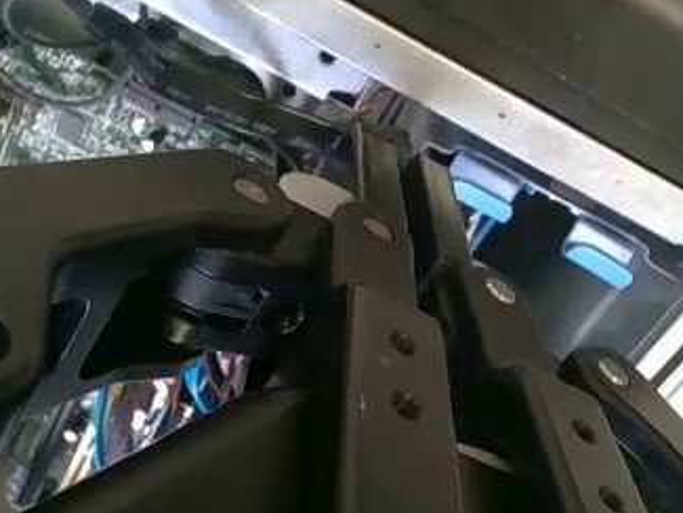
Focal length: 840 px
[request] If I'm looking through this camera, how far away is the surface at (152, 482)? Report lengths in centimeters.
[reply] 7.4
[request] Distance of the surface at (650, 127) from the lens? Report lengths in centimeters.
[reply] 16.0
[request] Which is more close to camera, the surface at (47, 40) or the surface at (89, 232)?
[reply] surface at (89, 232)
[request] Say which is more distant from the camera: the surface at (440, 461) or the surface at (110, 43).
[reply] surface at (110, 43)
